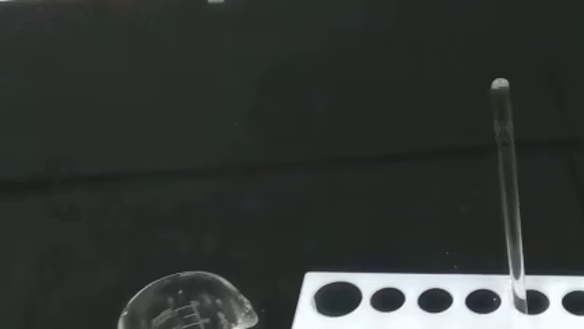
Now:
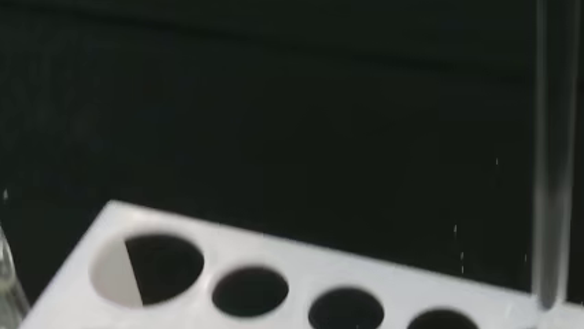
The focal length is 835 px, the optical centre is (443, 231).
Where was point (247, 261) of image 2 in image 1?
[381, 286]
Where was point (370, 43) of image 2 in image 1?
[386, 147]
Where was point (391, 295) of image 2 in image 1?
[453, 288]
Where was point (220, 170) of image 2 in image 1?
[321, 246]
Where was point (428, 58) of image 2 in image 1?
[424, 149]
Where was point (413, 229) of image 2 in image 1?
[443, 257]
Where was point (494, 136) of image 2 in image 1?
[477, 191]
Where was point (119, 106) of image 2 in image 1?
[248, 220]
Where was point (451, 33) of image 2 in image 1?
[435, 129]
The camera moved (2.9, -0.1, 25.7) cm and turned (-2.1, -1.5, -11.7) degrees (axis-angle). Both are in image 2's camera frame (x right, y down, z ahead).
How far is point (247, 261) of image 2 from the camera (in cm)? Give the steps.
Same point in image 1: (381, 286)
Lens distortion: small
Corrected for the turn = (381, 286) rotated by (2.1, 1.5, 11.7) degrees = (396, 244)
Parallax in x = 396 − 247 = 149 px
Pixels from centre = 396 − 443 = -47 px
Depth = (focal length × move right − pixels from centre × move ahead) ÷ parallax = (835 × 2.9 − (-47) × 25.7) ÷ 149 = (2421.5 − (-1207.9)) ÷ 149 = 3629.4 ÷ 149 = 24.4 cm
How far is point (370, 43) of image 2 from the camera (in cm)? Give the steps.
Same point in image 1: (386, 147)
Lens distortion: small
Corrected for the turn = (386, 147) rotated by (2.1, 1.5, 11.7) degrees = (429, 109)
Parallax in y = 109 − 43 = 66 px
Pixels from centre = 109 − 231 = -122 px
Depth = (focal length × move down − pixels from centre × move ahead) ÷ parallax = (835 × (-0.1) − (-122) × 25.7) ÷ 66 = (-83.5 − (-3135.4)) ÷ 66 = 3051.9 ÷ 66 = 46.2 cm
